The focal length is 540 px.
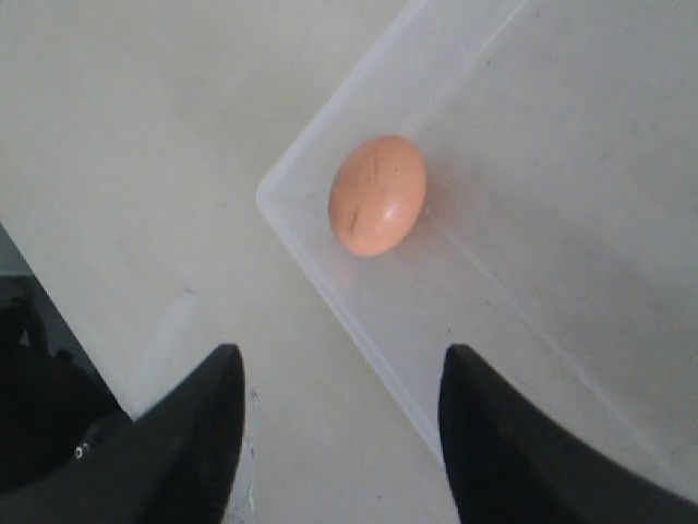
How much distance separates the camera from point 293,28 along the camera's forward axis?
1.076 ft

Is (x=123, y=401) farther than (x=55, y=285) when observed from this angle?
No

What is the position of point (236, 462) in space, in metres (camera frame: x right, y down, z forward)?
(-0.023, 0.047, 0.113)

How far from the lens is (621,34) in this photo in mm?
230

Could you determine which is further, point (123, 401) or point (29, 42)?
point (29, 42)

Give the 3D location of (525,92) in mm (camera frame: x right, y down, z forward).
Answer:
(82, -67, 248)

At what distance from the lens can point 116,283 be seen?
394mm

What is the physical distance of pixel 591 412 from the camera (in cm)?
21.8

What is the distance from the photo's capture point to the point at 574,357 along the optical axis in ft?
0.734

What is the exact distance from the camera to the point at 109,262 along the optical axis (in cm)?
40.1

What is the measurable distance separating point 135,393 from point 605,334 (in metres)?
0.300

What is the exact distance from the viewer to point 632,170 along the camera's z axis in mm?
221

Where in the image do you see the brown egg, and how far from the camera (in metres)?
(376, 197), 0.228 metres

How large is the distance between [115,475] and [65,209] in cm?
42.0

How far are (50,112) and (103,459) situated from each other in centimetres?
46.6

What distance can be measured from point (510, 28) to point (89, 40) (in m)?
0.348

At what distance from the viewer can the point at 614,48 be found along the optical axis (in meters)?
0.230
